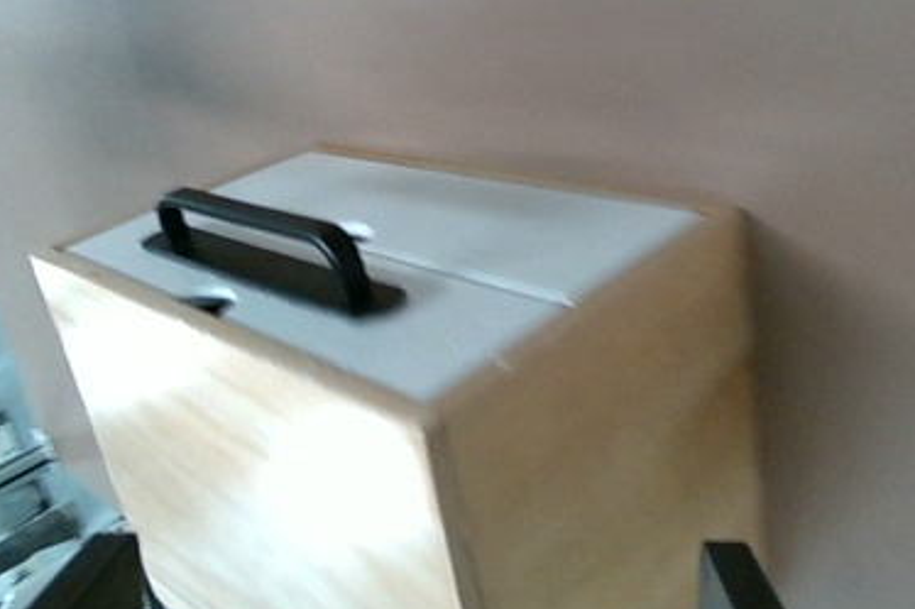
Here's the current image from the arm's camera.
Input: Along the gripper's forward direction, how far do the fingertips have left to the black bar handle @ x=177, y=204 (centimeters)? No need to be exact.
Output: about 33 cm
Input: Shift the hand to face the black bar handle @ x=177, y=204: how much over and up or down (centimeters)? No need to be exact.
Output: left: 15 cm, up: 3 cm
